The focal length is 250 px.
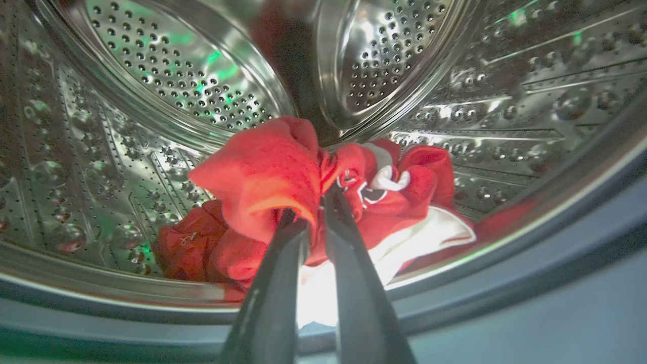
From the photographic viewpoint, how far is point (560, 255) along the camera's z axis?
0.121 m

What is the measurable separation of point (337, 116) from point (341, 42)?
103mm

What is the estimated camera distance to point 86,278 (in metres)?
0.146

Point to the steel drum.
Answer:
[177,76]

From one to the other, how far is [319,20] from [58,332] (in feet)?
1.254

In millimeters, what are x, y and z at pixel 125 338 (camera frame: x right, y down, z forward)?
(-118, 99, 145)

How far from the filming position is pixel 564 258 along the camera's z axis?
12.0cm

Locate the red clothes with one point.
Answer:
[262, 166]

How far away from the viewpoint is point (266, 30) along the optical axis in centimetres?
33.0

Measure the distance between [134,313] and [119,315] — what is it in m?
0.012

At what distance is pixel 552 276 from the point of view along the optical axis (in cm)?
12.2

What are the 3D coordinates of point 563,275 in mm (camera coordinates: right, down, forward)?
(121, 50, 119)

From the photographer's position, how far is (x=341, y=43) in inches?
13.84

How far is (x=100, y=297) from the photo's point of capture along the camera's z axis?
148 millimetres

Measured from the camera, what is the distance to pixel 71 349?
0.126m
